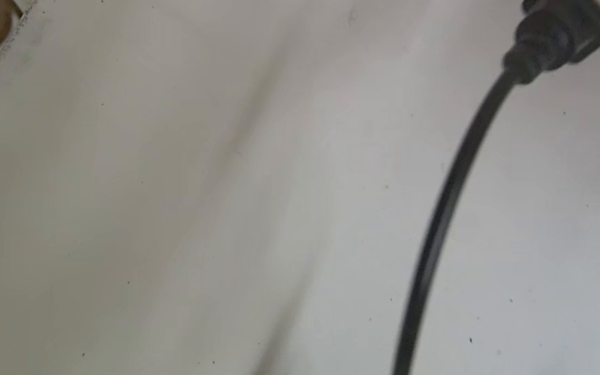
distance camera to point (251, 365)	27.2 cm
distance camera to point (528, 166)	23.3 cm
distance camera to point (119, 354)	29.8 cm
